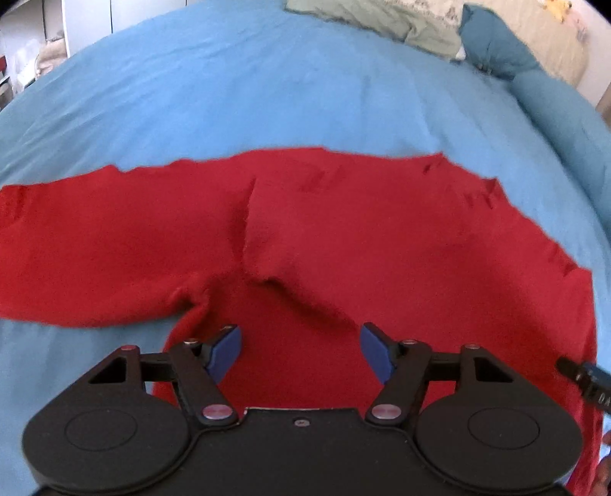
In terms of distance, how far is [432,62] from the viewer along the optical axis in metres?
0.634

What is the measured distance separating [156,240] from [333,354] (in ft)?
0.428

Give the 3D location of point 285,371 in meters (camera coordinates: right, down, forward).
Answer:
(-0.011, 0.066, 0.143)

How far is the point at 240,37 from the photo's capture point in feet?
1.402

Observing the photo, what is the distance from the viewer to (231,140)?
242 mm

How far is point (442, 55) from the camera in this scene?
730 millimetres

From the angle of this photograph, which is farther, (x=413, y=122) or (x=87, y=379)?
(x=413, y=122)

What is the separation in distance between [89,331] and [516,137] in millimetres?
741

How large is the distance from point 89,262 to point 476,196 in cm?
35.9

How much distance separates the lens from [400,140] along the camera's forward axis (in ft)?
0.994

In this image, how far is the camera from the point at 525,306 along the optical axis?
0.197 m

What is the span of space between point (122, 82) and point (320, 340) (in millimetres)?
395

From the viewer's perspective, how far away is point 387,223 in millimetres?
212

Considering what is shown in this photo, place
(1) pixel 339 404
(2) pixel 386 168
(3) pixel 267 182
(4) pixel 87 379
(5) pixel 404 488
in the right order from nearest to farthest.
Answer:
(5) pixel 404 488 < (4) pixel 87 379 < (1) pixel 339 404 < (3) pixel 267 182 < (2) pixel 386 168

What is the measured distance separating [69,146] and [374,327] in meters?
0.316

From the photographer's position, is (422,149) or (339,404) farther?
(422,149)

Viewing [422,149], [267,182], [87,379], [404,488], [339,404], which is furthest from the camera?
[422,149]

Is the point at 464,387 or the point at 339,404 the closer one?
the point at 464,387

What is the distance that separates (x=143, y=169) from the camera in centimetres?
19.9

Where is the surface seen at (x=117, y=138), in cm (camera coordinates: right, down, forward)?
(-18.2, -11.0, 21.9)

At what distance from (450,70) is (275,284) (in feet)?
2.808

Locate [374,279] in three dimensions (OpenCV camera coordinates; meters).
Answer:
(0.045, 0.020, 0.181)

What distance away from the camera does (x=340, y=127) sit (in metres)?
0.289
